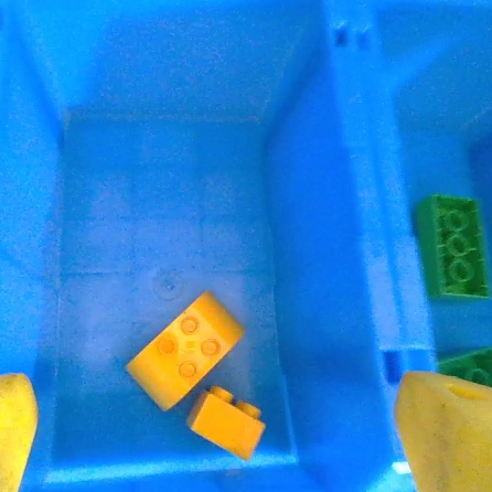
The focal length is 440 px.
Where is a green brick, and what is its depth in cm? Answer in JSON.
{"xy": [448, 221], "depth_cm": 26.9}
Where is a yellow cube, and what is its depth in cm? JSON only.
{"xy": [179, 356], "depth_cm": 22.4}
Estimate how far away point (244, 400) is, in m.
0.241
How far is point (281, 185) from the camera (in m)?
0.252
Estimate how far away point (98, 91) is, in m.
0.247
